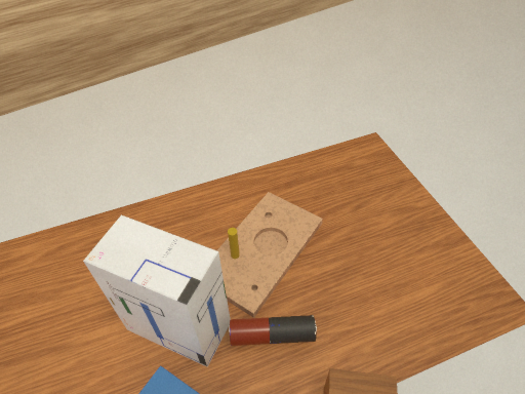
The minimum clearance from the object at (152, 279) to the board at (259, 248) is 1.5 centimetres.
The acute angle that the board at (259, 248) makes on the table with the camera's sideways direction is 56 deg.
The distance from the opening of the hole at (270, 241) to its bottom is 0.6 centimetres.
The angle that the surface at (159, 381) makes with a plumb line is 90 deg.
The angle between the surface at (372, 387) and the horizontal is 0 deg.
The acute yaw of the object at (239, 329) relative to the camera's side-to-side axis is 3 deg.
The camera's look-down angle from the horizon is 49 deg.
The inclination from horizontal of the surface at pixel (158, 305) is 90 deg.
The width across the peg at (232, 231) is 0.8 centimetres.
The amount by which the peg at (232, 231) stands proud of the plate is 3.8 centimetres.
